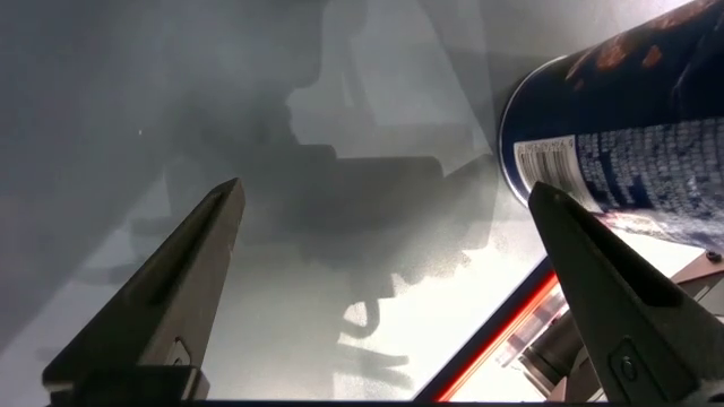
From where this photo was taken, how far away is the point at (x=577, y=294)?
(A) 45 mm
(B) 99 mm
(B)
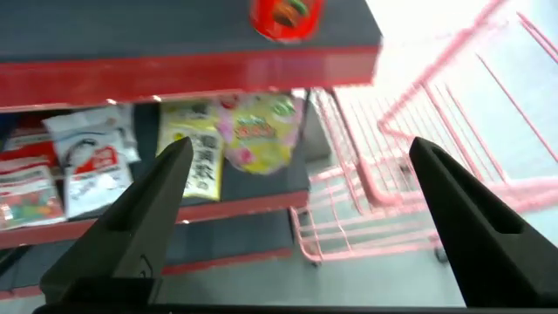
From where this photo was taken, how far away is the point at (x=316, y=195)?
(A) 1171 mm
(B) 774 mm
(A)
